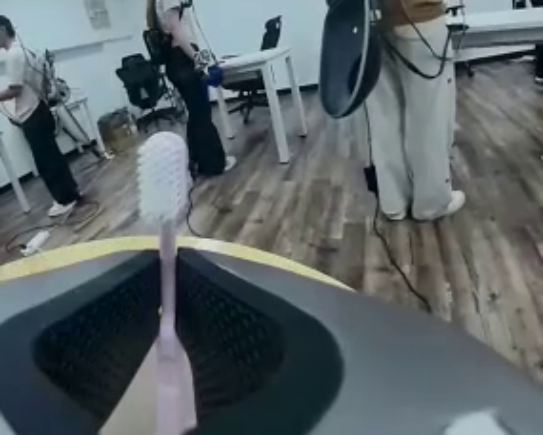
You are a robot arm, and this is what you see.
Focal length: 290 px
Q1. Checking: how far is the spot at pixel (353, 193) from my camera right now (m)? Use a full sentence.
A1. In camera coordinates, the spot at pixel (353, 193) has a depth of 1.6 m.

Q2. Does the spot at pixel (115, 0) or the spot at pixel (414, 10) sit farther from the camera? Use a full sentence.
A2. Measured from the camera, the farther of the spot at pixel (115, 0) and the spot at pixel (414, 10) is the spot at pixel (115, 0).

Q3. Not the pixel distance, the real one: how far is the spot at pixel (90, 16) from the spot at pixel (115, 0) (m)? Use a full sentence.
A3. The segment joining the spot at pixel (90, 16) and the spot at pixel (115, 0) has a length of 0.6 m.

